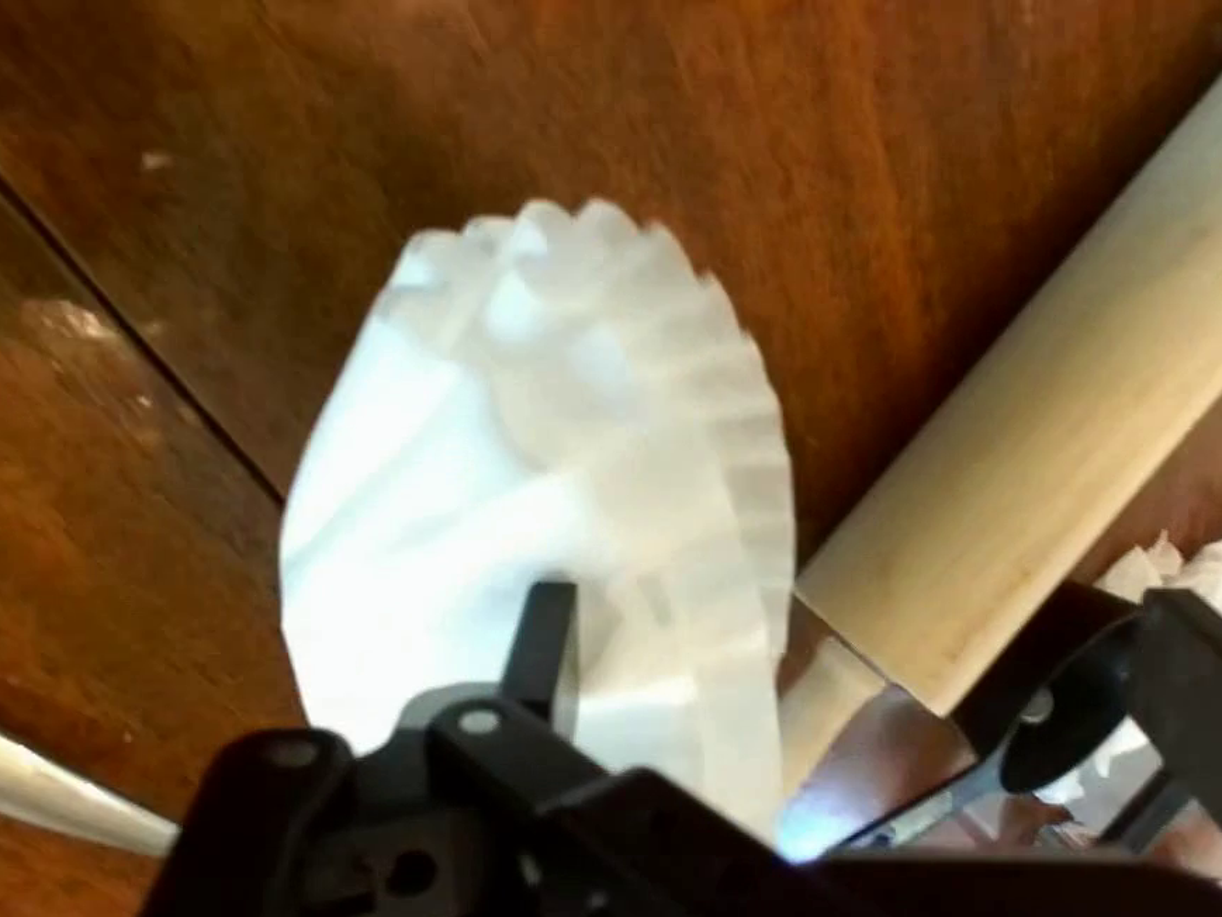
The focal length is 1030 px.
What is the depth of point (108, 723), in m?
0.214
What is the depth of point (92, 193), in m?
0.166
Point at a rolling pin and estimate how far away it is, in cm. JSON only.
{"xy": [1155, 364], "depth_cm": 27.6}
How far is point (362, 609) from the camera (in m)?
0.162
